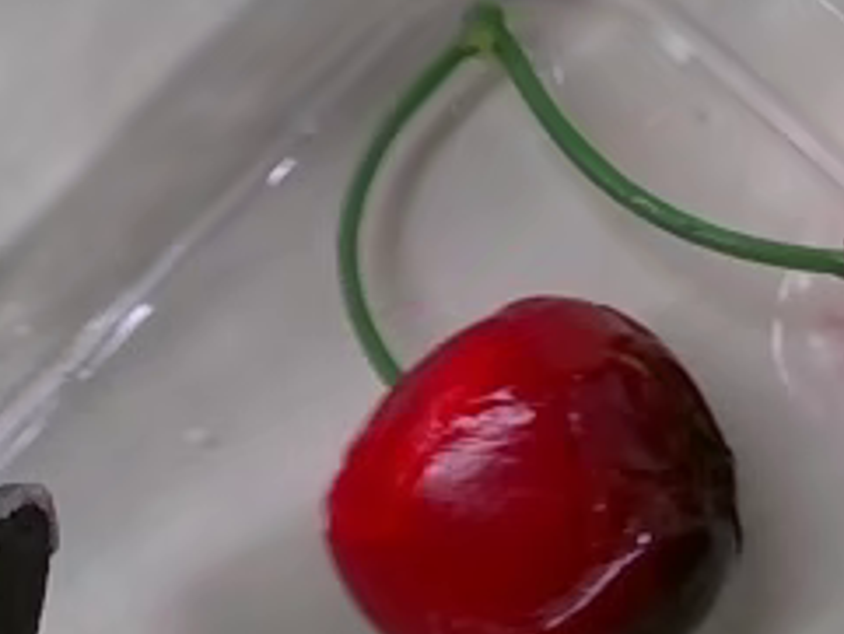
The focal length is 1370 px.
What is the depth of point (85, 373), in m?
0.13
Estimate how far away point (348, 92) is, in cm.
12.9
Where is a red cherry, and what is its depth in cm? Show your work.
Position in the image: (530, 502)
Edge pixels: (350, 595), (707, 416)
Size in the image = sqrt((707 - 350)^2 + (595 - 416)^2) = 399 px
Physical size: about 3.1 cm
Distance from the camera = focal length * physical size / size in the image = 1370 * 3.1 / 399 = 10.6 cm
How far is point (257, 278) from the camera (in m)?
0.13
